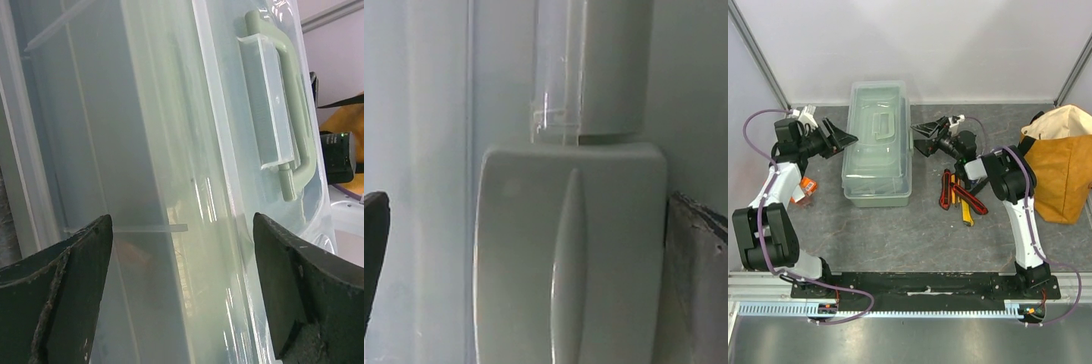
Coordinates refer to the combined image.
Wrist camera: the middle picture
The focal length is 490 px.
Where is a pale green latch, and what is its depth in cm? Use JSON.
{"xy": [570, 306], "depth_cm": 14.6}
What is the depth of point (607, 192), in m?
0.14
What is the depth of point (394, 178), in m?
0.17
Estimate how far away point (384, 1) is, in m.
0.16
